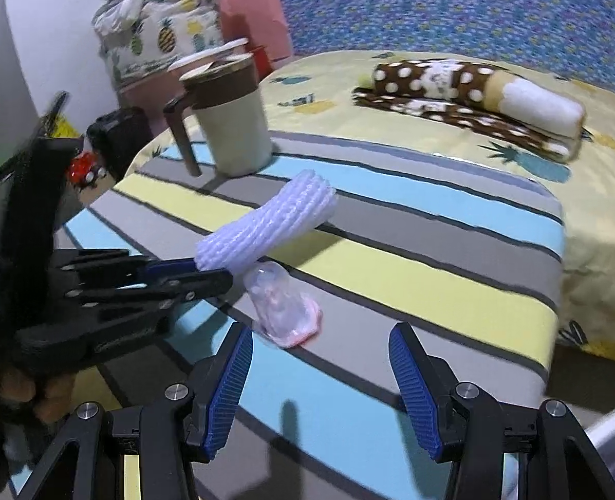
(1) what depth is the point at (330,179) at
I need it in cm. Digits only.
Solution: 31.9
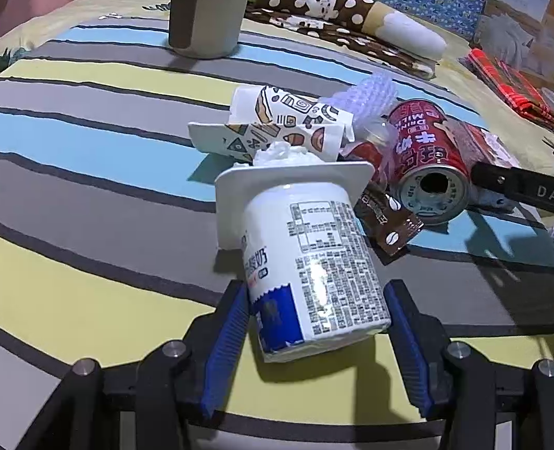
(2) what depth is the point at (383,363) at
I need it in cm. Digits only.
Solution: 12.7
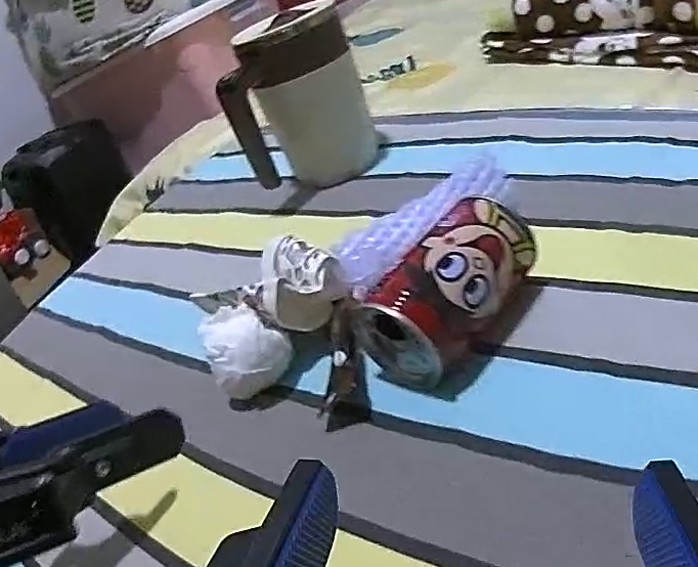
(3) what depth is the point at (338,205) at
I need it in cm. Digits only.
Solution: 46.0
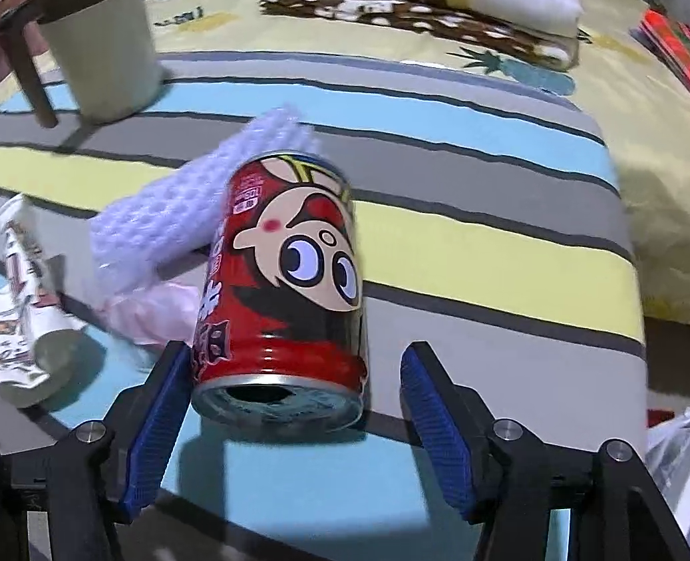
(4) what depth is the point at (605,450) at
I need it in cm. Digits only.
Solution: 7.1
